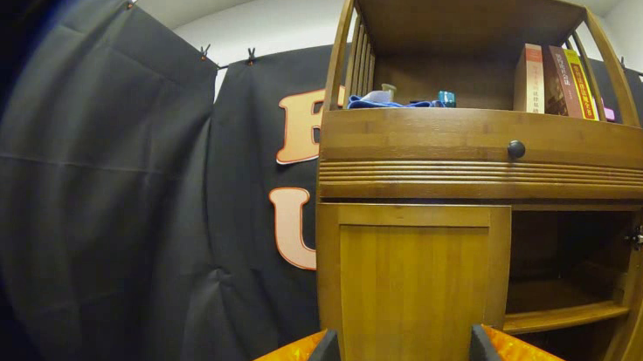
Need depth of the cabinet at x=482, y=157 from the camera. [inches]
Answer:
12.7 inches or so.
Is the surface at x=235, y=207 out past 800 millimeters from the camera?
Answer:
Yep.
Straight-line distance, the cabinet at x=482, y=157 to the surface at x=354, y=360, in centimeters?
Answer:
39.8 centimeters
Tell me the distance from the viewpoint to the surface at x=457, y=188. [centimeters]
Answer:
Roughly 32.8 centimeters from the viewpoint.
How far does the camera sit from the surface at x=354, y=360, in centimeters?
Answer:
35.0 centimeters.
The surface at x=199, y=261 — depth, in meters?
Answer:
It's roughly 0.932 meters from the lens.
